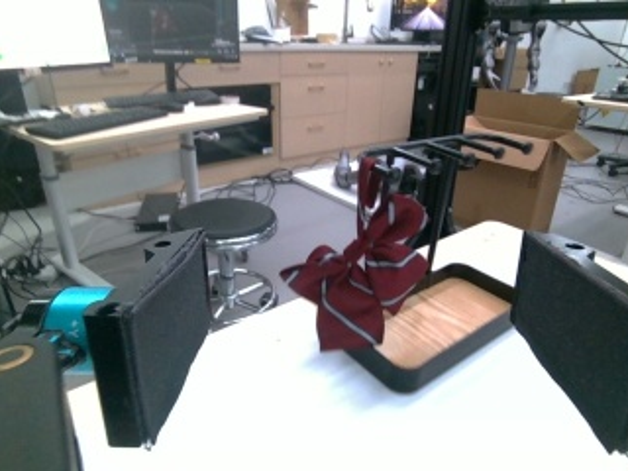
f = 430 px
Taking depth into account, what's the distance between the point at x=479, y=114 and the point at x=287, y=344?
approx 231 cm
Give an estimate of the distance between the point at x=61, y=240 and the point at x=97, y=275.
My estimate is 18 cm.
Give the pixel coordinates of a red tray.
I can't tell, because I don't see any red tray.
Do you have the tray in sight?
Yes
